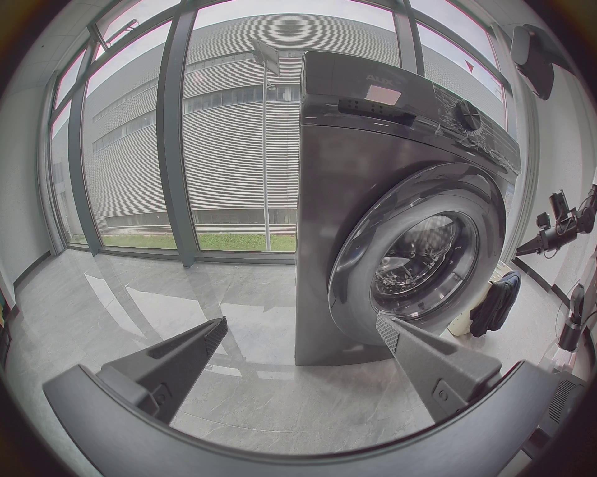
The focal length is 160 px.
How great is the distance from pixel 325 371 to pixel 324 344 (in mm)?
198

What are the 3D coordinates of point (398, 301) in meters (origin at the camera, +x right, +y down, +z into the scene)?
(0.292, 0.184, 0.407)

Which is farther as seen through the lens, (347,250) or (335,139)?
(347,250)

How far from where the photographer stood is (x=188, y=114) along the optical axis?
0.735 metres

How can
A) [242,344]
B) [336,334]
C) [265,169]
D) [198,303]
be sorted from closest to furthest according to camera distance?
[336,334] → [242,344] → [198,303] → [265,169]

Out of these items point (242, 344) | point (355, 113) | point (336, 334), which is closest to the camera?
point (355, 113)

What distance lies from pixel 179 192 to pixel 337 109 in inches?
43.10

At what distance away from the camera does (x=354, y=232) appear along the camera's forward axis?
0.230 metres

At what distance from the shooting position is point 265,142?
2.767ft

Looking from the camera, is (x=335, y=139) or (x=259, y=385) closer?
(x=335, y=139)

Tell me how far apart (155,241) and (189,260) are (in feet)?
1.480

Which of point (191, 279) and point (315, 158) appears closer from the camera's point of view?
point (315, 158)

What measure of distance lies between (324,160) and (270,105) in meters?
0.852

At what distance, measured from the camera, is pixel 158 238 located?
1092 millimetres

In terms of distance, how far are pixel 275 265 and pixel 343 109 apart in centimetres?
101.5

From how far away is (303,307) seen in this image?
346 mm

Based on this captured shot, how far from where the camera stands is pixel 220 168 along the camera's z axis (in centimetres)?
90.2

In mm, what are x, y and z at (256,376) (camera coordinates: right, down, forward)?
(-148, 502, 466)

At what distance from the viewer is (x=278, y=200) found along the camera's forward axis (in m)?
1.000

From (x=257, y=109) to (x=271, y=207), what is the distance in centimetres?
60.3

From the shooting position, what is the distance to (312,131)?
19.8 centimetres

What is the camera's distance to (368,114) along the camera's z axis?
0.181 meters

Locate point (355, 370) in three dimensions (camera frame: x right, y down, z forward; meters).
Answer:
(0.217, 0.501, 0.487)
